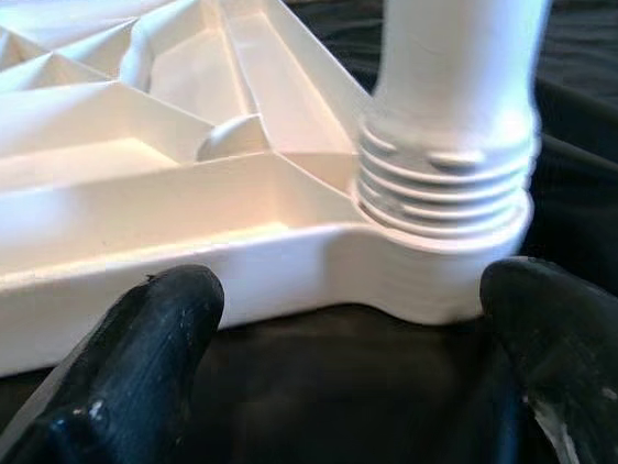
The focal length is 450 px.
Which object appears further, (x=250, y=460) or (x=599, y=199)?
(x=599, y=199)

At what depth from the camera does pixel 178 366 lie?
0.07 meters

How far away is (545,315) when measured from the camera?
75mm

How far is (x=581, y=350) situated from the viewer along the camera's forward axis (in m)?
0.07

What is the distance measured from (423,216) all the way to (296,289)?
0.147ft

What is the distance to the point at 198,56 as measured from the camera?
0.985 ft

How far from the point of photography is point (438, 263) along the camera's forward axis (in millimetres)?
117

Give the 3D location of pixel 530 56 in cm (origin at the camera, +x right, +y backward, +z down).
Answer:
(5.2, -10.3, -4.1)

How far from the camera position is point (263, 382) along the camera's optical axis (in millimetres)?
123

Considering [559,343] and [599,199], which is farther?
[599,199]

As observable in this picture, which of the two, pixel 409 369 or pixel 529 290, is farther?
pixel 409 369

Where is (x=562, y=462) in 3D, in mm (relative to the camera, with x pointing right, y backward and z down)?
(42, -71, 38)

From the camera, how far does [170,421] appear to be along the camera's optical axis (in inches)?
2.74

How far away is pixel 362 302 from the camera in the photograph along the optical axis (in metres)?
0.14

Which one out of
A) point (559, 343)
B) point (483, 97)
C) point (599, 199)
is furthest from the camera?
point (599, 199)

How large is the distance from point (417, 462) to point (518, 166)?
0.08 metres

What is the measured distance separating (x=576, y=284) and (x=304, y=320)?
3.22 inches

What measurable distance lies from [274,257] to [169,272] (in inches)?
1.56

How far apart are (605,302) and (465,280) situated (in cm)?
5.1

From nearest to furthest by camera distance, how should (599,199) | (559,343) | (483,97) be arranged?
(559,343)
(483,97)
(599,199)

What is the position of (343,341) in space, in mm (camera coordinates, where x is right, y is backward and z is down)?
(10, -131, 33)

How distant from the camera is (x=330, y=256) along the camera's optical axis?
0.13 metres
